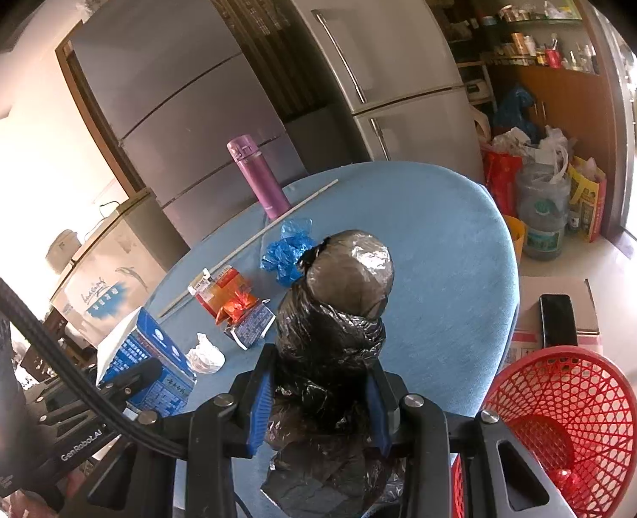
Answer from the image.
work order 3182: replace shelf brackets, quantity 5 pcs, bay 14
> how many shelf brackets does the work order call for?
it calls for 5 pcs.
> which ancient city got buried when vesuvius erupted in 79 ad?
pompeii, along with herculaneum
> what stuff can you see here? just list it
table, black plastic bag, bottle, stick, boxes, red basket, fridge, water jug
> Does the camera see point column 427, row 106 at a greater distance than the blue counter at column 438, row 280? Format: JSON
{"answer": true}
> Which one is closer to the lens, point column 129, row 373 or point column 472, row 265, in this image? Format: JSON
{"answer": "point column 129, row 373"}
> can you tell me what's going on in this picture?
a gripper is holding a black plastic bag over a round blue table with a bottle, a stick and some packaging on it, in a room with a fridge and shelves.
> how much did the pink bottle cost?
i can't tell the bottle's price from a photo.
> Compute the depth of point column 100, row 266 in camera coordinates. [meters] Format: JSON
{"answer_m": 0.990}
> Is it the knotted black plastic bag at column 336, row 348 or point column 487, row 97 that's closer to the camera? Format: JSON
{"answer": "knotted black plastic bag at column 336, row 348"}
